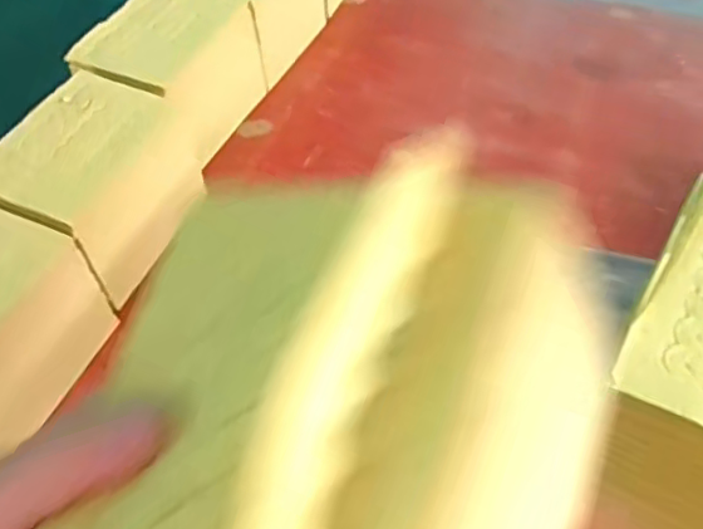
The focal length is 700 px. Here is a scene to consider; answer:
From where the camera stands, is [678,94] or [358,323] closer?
[358,323]

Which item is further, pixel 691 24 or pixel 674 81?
pixel 691 24

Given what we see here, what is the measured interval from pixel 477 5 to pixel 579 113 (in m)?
0.265

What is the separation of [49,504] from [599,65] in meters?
0.818

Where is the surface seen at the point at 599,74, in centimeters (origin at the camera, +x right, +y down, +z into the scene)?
(29.3, -22.4, 83.7)

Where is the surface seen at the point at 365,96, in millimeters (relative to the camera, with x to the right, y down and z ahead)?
(16, -192, 802)

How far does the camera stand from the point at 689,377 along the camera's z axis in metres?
0.311

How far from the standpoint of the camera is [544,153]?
2.433ft

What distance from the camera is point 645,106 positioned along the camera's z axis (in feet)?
2.586

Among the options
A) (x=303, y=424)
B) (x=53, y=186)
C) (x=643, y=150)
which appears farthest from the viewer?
(x=643, y=150)

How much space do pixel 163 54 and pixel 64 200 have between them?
17.9cm

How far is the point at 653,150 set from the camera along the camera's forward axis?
74.4 centimetres

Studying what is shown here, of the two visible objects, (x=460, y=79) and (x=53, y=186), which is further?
(x=460, y=79)

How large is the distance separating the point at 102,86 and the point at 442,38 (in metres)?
0.455

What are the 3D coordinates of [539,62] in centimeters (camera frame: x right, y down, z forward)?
(22.9, -24.7, 86.1)

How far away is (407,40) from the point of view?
2.929ft

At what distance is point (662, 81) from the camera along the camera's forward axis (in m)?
0.819

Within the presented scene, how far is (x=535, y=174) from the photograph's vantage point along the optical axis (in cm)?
72.2

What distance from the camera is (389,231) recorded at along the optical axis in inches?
6.42

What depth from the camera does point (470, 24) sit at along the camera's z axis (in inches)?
36.42

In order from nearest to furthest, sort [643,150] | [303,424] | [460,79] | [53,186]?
[303,424] < [53,186] < [643,150] < [460,79]

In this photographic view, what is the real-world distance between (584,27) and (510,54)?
4.57 inches

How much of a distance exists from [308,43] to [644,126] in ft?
1.352
